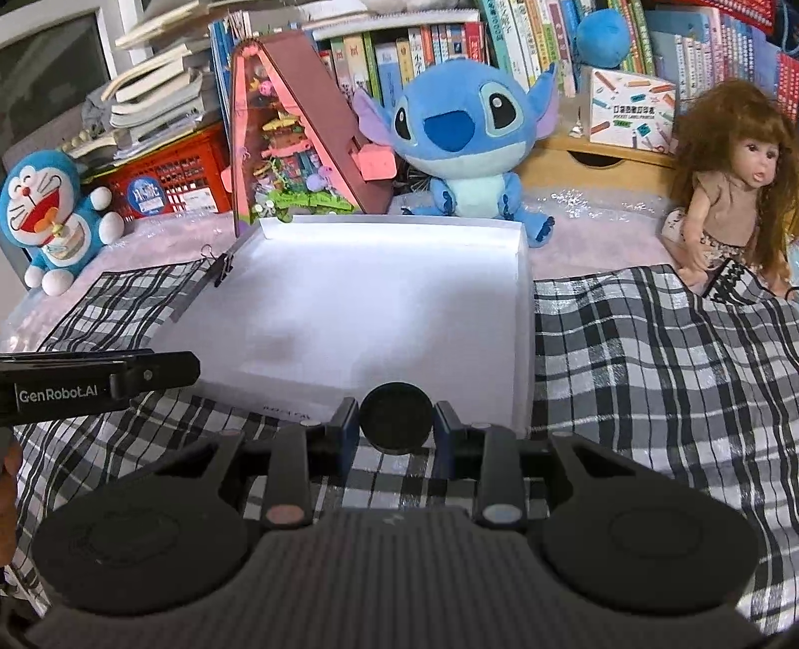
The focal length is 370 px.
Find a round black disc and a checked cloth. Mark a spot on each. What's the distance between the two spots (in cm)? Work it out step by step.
Round black disc: at (395, 424), depth ~ 14.2 cm
Checked cloth: at (649, 359), depth ~ 23.6 cm
Offset in the image plane ~ 19.5 cm
Depth offset = 23.6 - 14.2 = 9.4 cm
Straight-line distance = sqrt(offset in the image plane**2 + depth offset**2) = sqrt(19.5**2 + 9.4**2) = 21.6 cm
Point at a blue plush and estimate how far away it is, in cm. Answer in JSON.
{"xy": [469, 144], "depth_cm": 30.3}
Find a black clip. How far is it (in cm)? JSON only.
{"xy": [221, 267], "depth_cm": 35.4}
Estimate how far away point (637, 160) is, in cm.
36.1
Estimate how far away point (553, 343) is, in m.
0.27
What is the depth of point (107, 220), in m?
0.48
